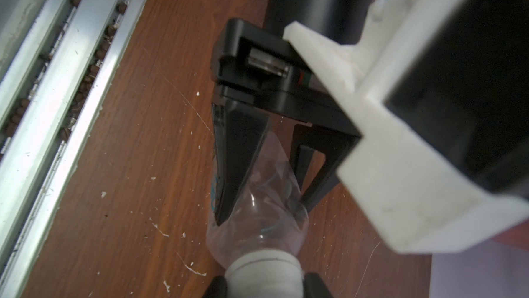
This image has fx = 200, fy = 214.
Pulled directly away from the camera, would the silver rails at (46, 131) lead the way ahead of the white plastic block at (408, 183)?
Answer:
Yes
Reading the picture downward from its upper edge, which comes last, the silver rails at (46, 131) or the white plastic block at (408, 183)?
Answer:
The white plastic block
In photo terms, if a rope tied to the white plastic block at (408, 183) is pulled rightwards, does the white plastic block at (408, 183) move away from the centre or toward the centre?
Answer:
Away from the centre
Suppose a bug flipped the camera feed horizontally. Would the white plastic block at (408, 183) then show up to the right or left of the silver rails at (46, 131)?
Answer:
Left
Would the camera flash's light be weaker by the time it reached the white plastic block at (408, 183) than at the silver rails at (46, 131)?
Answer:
No
